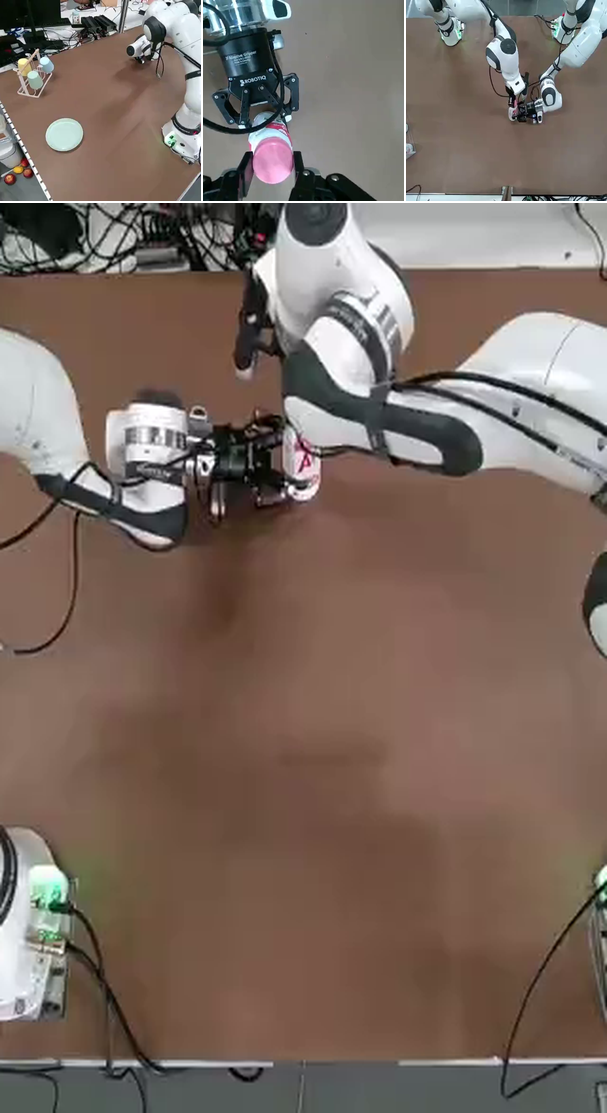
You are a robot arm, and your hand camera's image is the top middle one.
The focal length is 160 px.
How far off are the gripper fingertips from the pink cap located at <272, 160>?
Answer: 0.5 cm from the fingertips.
